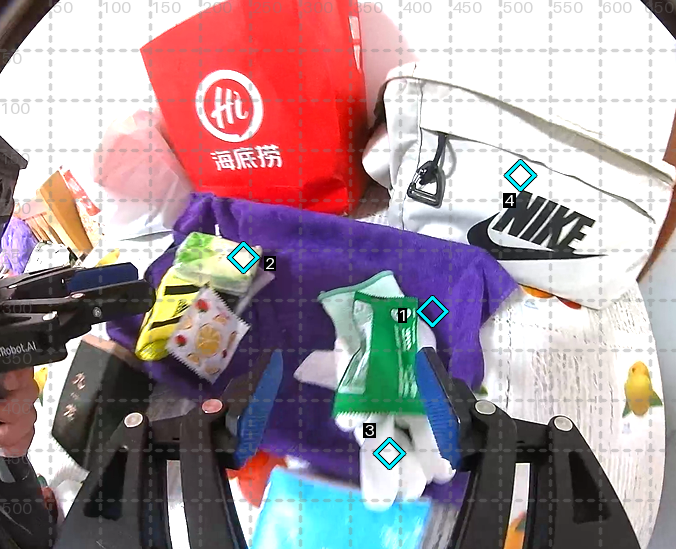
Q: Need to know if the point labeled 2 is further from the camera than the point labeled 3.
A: yes
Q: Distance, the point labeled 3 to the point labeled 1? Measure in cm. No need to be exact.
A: 14 centimeters
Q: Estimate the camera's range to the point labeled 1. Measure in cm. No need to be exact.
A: 23 centimeters
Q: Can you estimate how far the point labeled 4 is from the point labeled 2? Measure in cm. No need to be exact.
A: 25 centimeters
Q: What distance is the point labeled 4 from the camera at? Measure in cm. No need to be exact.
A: 18 centimeters
